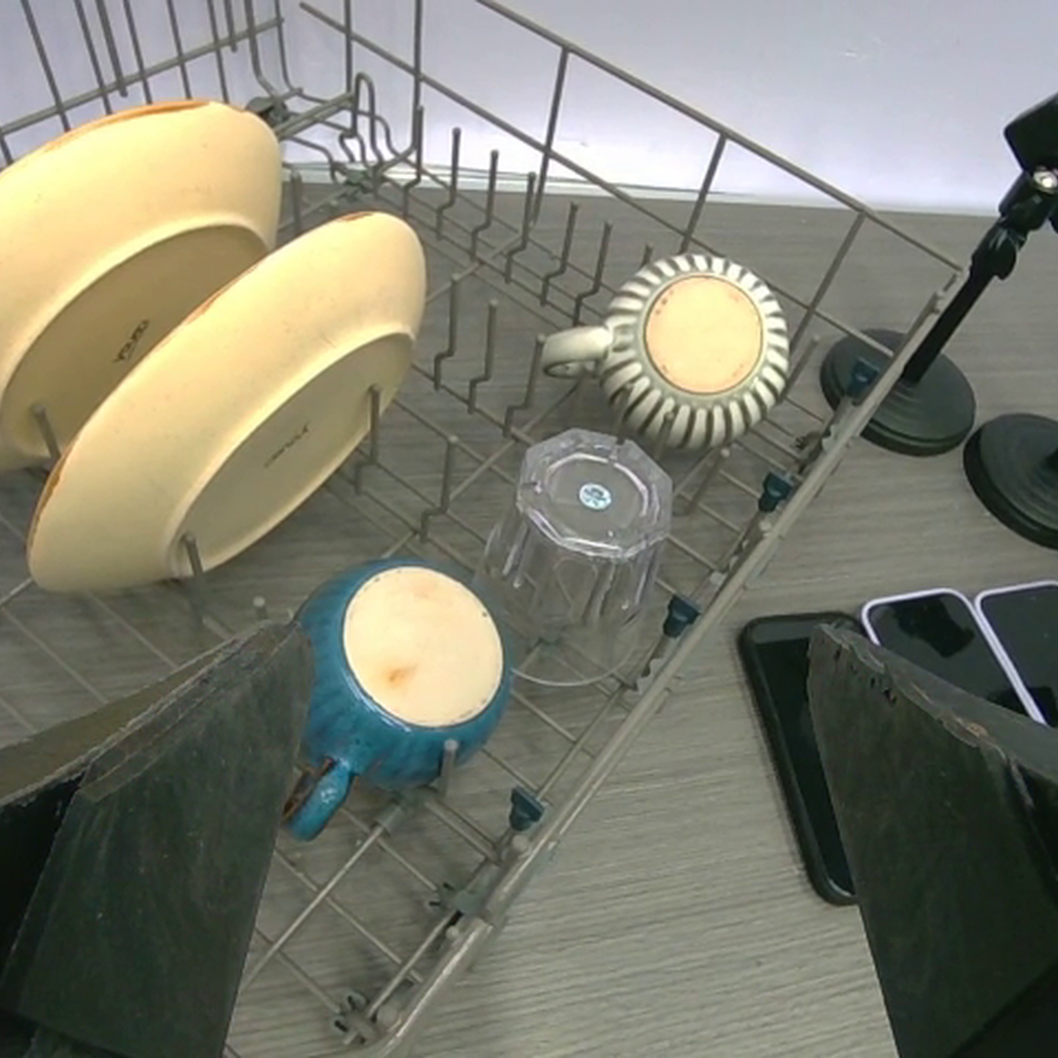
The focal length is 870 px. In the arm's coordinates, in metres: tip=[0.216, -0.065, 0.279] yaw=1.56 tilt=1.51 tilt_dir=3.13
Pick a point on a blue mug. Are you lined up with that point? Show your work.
Blue mug: at (406, 644)
Going straight down, the gripper lands at: (452, 946)
Gap right in the image ≈ -0.031 m
Gap up in the image ≈ 0.075 m
Image right, in the arm's axes = (cos(yaw), sin(yaw)) = (cos(1.56), sin(1.56)) = (0.011, 1.000)
Image up, in the arm's axes = (-sin(yaw), cos(yaw)) = (-1.000, 0.011)
Move = gap right × image right + gap up × image up = -0.031 × (0.011, 1.000) + 0.075 × (-1.000, 0.011) = (-0.075, -0.030) m
Target = tip + move = (0.216, -0.065) + (-0.075, -0.030) = (0.141, -0.095) m
Distance to move = √((-0.075)² + (-0.030)²) = 0.081 m
Lined up (within 0.02 m)? 0.081 ≥ 0.02, so no
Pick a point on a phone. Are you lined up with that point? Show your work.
Phone: at (774, 644)
Going straight down, the gripper lands at: (452, 946)
Gap right in the image ≈ 0.158 m
Gap up in the image ≈ 0.153 m
Image right, in the arm's axes = (cos(yaw), sin(yaw)) = (cos(1.56), sin(1.56)) = (0.011, 1.000)
Image up, in the arm's axes = (-sin(yaw), cos(yaw)) = (-1.000, 0.011)
Move = gap right × image right + gap up × image up = 0.158 × (0.011, 1.000) + 0.153 × (-1.000, 0.011) = (-0.151, 0.160) m
Target = tip + move = (0.216, -0.065) + (-0.151, 0.160) = (0.065, 0.095) m
Distance to move = √((-0.151)² + 0.160²) = 0.220 m
Lined up (within 0.02 m)? 0.220 ≥ 0.02, so no
